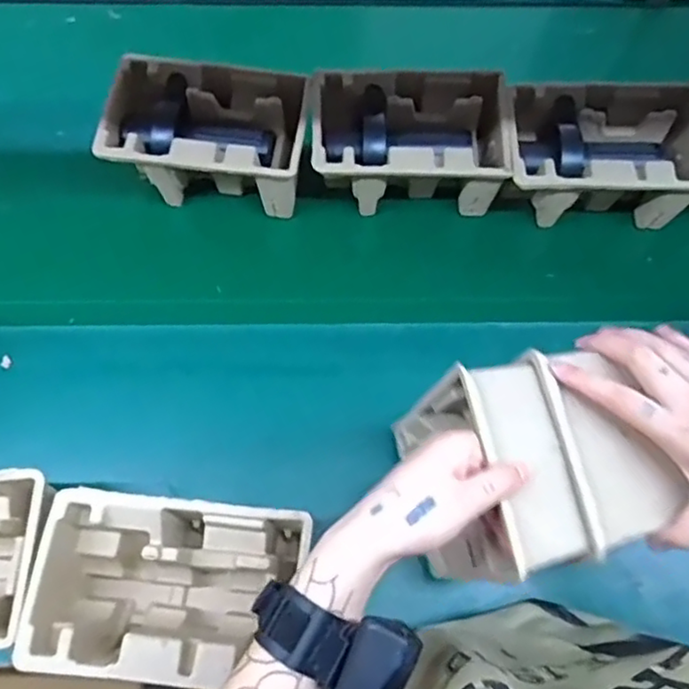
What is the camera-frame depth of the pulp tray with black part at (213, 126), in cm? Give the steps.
Edge pixels: (97, 126), (301, 151)
True size across the line of sight ≈ 24.3 cm
Apparent size = √((301 - 97)² + (151 - 126)²) = 206 px
Focal length ≈ 640 px
Depth = focal length · true size / apparent size = 640 · 24.3 / 206 = 75.5 cm
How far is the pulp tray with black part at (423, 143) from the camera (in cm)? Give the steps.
Edge pixels: (312, 143), (510, 143)
True size across the line of sight ≈ 23.6 cm
Apparent size = 510 - 312 = 198 px
Depth = focal length · true size / apparent size = 640 · 23.6 / 198 = 76.3 cm
